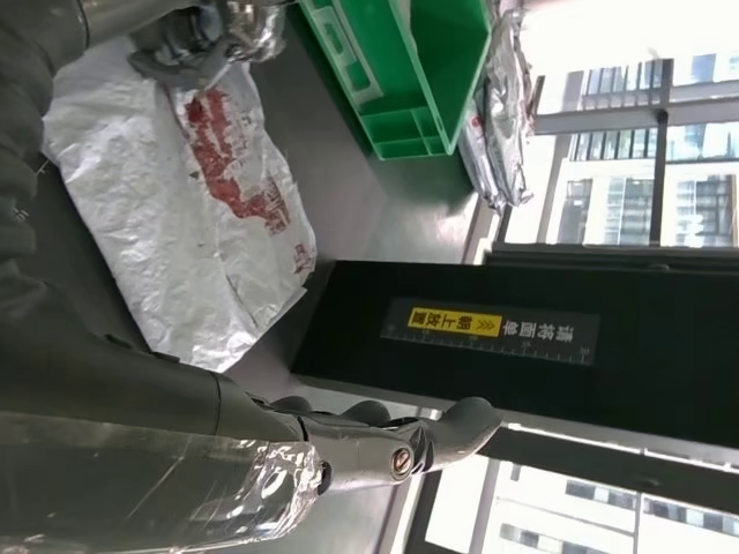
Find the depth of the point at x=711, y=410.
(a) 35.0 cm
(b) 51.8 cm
a
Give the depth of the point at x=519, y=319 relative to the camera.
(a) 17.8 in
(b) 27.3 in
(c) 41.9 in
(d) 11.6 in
a
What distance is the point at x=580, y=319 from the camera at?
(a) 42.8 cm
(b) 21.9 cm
a
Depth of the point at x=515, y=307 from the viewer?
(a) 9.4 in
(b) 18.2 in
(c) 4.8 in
b
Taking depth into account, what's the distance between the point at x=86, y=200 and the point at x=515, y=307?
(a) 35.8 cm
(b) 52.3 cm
a
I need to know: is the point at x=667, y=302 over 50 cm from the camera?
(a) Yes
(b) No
b
